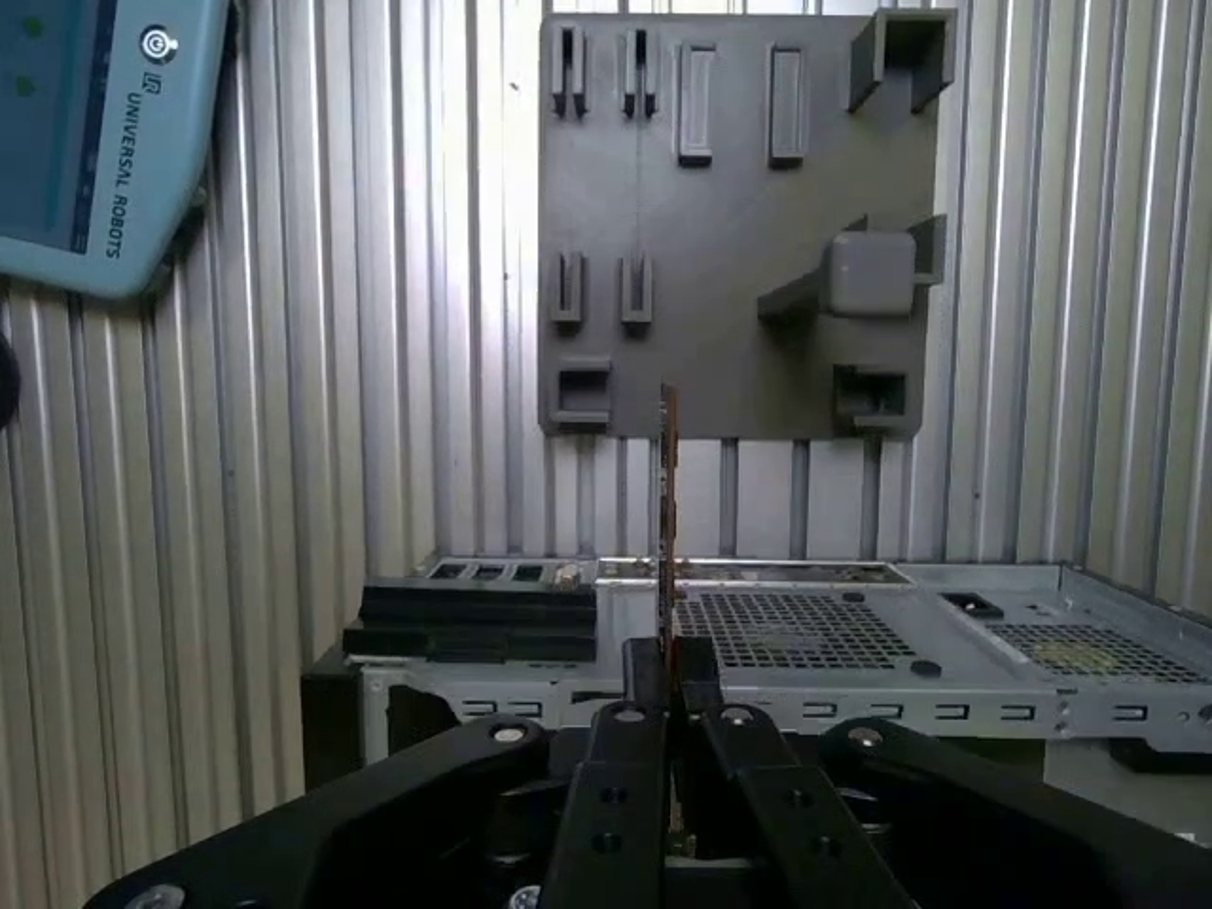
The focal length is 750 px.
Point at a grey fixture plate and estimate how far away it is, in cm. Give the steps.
Pixel: (701, 207)
Edge pixels: (541, 222), (939, 226)
Apparent span = sqrt((939 - 541)^2 + (226 - 222)^2) = 398 px
Real span: about 19.7 cm
Distance from the camera = focal length * real span / apparent span = 750 * 19.7 / 398 = 37.1 cm
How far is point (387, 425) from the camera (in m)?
0.409
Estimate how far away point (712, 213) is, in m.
0.389
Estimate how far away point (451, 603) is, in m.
0.279
